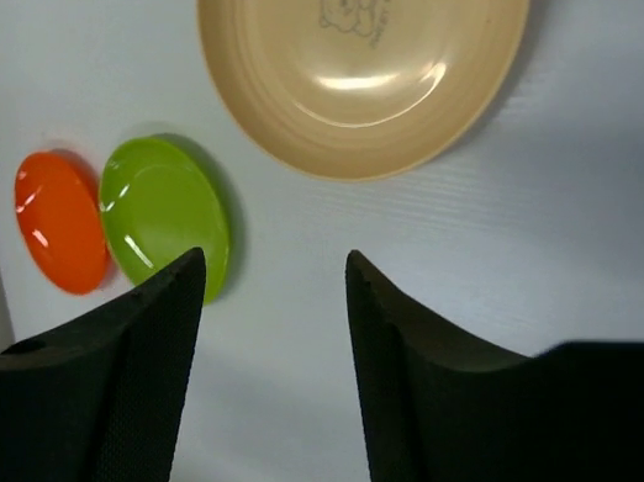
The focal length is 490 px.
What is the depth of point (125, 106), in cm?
41.3
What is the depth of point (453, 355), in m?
0.071
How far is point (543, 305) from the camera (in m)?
0.269
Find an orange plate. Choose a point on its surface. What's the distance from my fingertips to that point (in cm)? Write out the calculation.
Where the fingertips would meet: at (274, 259), depth ≈ 14.9 cm
Orange plate: at (53, 191), depth ≈ 49.1 cm
Forward = object depth − fingertip depth = 49.1 − 14.9 = 34.2 cm
Right of the fingertips ≈ -23.9 cm
Down from the fingertips ≈ -2.5 cm
Total distance = √(forward² + right² + down²) = √(34.2² + (-23.9)² + (-2.5)²) = 41.8 cm
